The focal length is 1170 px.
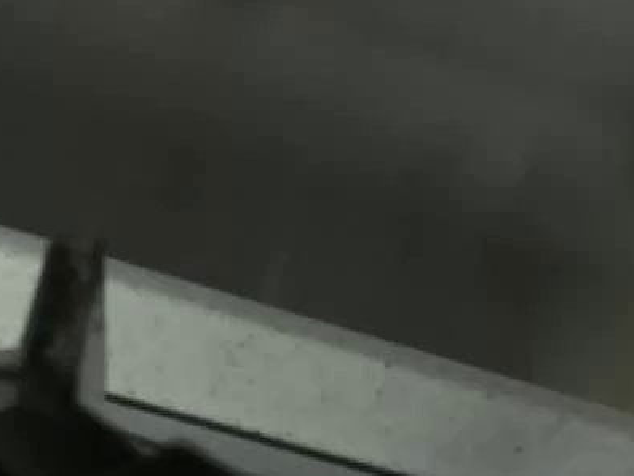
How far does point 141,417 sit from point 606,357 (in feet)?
0.75

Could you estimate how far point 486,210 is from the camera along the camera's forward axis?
475mm

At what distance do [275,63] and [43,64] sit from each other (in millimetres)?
85

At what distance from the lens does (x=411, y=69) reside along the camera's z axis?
1.445ft

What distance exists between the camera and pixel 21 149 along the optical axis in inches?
15.98

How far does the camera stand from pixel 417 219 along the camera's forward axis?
0.47 meters

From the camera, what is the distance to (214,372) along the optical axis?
308 mm

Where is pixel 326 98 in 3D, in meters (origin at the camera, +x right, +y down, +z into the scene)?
(0.003, -0.053, 0.441)

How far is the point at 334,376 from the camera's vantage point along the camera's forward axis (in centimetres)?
31.3

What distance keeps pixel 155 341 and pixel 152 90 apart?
147mm

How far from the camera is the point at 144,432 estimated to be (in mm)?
307

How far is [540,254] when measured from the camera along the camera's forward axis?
0.48 metres

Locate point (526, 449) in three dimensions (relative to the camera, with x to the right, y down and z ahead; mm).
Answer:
(56, 57, 338)

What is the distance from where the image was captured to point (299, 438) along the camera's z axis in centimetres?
32.6

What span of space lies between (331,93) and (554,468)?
0.16 metres

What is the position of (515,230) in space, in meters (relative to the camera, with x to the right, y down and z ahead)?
(0.077, -0.004, 0.478)
